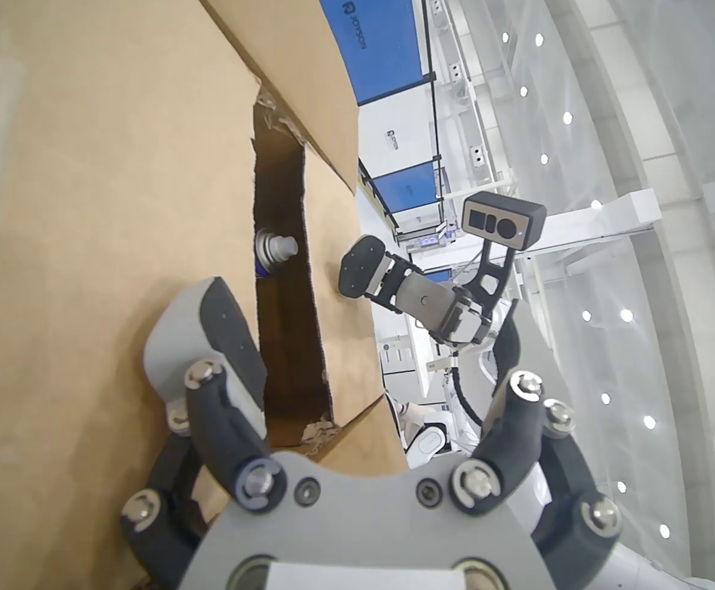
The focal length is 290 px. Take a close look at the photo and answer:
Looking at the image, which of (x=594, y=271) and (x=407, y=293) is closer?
(x=407, y=293)

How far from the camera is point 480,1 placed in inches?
227.88

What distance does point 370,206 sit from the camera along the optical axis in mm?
4331

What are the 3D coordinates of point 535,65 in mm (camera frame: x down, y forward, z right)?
(-4704, 5401, 3628)

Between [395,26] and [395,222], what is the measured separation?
3.92 m

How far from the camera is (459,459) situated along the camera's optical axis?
6.3 centimetres

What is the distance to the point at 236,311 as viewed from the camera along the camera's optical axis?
0.353ft

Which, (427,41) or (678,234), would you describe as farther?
(678,234)

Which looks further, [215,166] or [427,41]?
[427,41]

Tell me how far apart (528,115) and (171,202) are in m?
8.13

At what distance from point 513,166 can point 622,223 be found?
8.414ft

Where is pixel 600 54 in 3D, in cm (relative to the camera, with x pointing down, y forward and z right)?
(-412.2, 427.9, 414.4)

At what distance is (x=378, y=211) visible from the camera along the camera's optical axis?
4.86 metres

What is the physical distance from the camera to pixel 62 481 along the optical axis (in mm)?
69

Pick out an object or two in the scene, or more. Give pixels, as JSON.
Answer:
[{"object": "spray can", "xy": [272, 246]}]

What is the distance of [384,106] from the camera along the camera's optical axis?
2.77m

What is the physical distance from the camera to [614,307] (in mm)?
5651

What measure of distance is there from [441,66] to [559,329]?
20.531 feet
